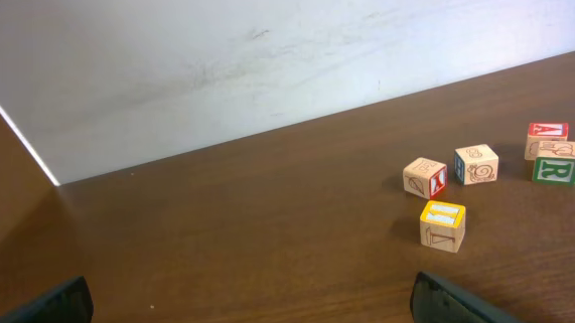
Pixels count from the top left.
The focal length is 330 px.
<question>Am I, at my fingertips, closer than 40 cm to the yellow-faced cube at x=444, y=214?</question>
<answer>Yes</answer>
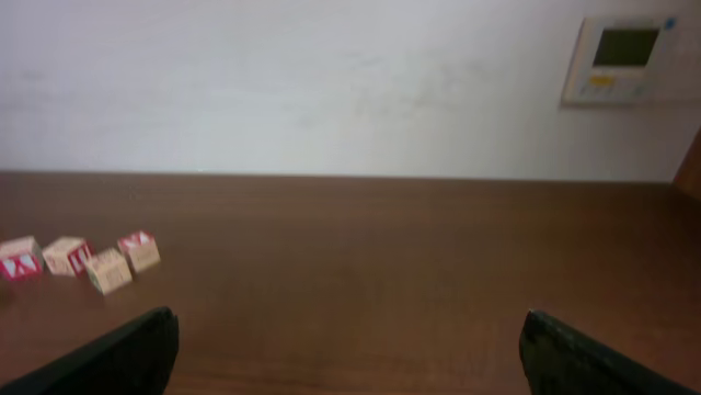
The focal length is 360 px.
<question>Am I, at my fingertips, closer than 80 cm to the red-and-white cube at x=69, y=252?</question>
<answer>Yes</answer>
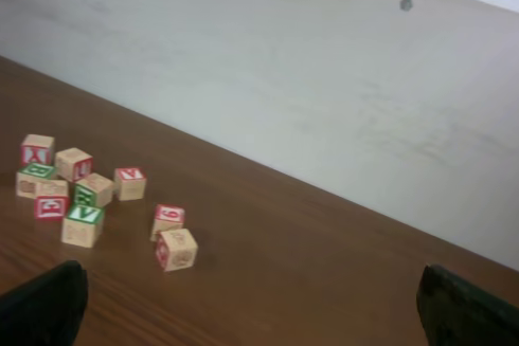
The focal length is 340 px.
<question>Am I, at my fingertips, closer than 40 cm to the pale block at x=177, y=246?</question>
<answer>Yes</answer>
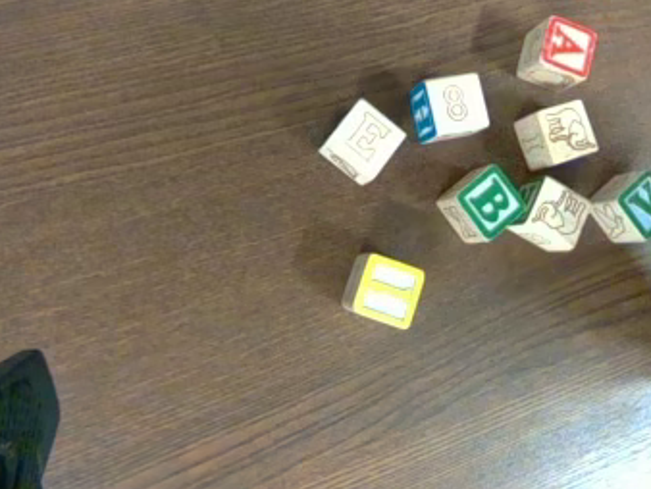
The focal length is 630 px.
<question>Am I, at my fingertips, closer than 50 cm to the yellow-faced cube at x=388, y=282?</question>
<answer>Yes</answer>
